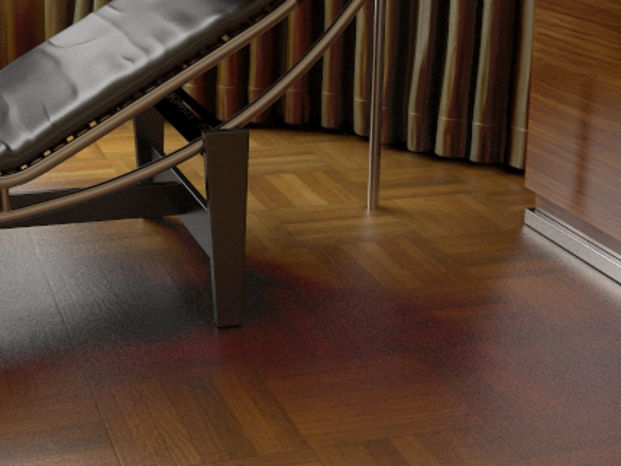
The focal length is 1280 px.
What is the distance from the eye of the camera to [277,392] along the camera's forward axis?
1946mm

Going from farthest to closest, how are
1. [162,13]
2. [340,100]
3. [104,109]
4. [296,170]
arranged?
[340,100] → [296,170] → [162,13] → [104,109]

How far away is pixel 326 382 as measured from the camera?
1983mm

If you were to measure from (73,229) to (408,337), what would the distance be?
2.73 feet

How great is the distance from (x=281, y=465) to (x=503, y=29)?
1589mm

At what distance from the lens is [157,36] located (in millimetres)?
2131

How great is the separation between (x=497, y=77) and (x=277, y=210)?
2.19 ft

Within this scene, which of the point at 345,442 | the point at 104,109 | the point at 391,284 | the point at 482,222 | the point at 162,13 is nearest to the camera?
the point at 345,442

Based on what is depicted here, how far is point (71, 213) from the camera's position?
7.71ft

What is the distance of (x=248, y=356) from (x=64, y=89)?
0.55 meters

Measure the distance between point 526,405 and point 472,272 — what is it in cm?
56

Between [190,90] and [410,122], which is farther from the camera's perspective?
[190,90]

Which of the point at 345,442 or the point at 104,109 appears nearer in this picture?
the point at 345,442

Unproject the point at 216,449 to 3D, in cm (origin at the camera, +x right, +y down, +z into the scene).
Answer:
(-13, 29, 178)

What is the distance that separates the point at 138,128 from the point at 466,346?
35.5 inches

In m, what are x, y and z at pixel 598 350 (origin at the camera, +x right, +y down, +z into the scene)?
(0.47, 0.19, 2.13)

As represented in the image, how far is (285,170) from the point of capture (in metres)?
3.10

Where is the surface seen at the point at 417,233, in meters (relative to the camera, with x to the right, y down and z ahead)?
(0.22, 0.00, 2.67)

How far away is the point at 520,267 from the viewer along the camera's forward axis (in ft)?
8.18

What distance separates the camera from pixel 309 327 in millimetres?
2183

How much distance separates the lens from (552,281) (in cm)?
242

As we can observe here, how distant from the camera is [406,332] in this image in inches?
85.7

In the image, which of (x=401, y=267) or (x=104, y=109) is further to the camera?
(x=401, y=267)
